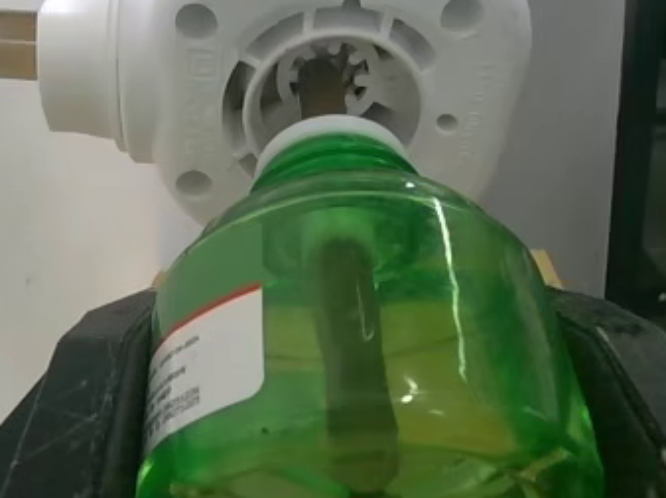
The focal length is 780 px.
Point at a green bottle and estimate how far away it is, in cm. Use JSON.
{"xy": [420, 479], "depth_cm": 6.4}
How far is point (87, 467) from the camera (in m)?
0.062
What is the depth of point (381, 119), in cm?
11.9
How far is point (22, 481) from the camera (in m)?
0.061
